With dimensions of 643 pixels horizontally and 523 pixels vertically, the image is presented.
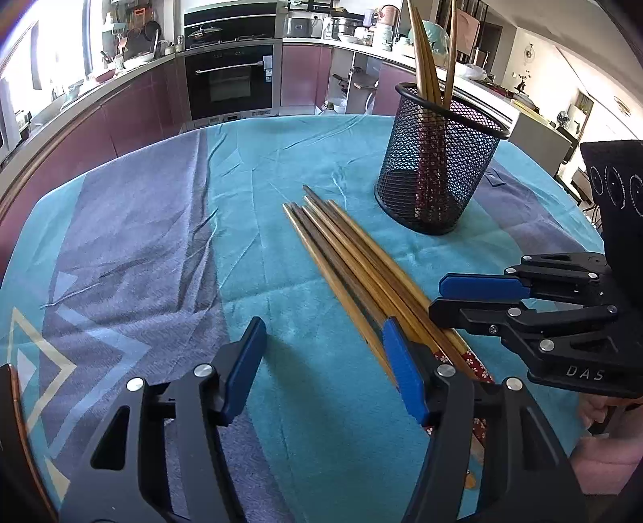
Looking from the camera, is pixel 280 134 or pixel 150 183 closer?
pixel 150 183

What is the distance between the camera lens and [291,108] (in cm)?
202.6

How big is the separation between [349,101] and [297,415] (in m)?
1.842

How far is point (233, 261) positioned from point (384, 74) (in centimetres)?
132.9

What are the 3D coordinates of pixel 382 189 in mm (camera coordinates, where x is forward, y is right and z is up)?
(191, 48, 57)

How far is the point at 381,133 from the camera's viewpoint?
0.934ft

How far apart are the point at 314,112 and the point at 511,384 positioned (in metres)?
2.538

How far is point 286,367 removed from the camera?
0.113 meters

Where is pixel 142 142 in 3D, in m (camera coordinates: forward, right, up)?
(0.919, -0.935, 0.607)

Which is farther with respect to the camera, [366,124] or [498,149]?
[498,149]

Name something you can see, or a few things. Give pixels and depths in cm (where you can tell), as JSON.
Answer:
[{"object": "black mesh cup", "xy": [439, 161]}, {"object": "oven", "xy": [228, 80], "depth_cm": 159.7}, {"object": "round table", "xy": [160, 224], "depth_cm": 16.1}]

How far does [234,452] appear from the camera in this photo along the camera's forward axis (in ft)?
0.272

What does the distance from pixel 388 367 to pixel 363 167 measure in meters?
0.184

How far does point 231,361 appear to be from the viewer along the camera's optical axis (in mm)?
82

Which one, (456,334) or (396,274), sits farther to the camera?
(396,274)

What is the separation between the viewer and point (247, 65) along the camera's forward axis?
153.9 centimetres

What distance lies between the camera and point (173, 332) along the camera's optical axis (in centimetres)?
11.5

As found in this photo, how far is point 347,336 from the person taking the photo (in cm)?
12.8
